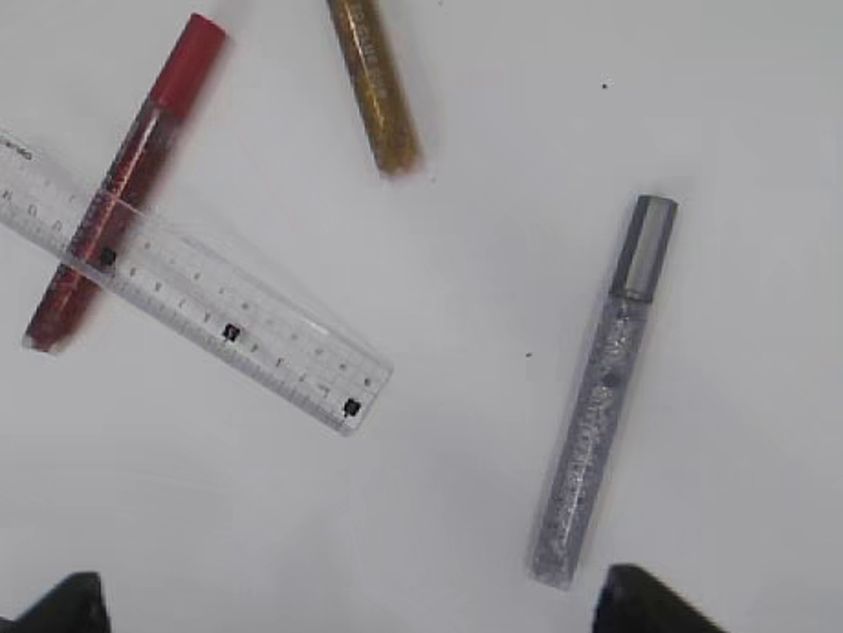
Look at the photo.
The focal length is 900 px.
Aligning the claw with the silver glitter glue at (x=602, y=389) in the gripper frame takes 85 mm to the right and 41 mm down.
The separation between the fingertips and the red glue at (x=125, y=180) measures 229 mm.
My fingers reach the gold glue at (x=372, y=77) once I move 13 mm to the right, 49 mm up and 207 mm forward.
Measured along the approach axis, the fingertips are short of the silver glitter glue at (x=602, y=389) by 162 mm.
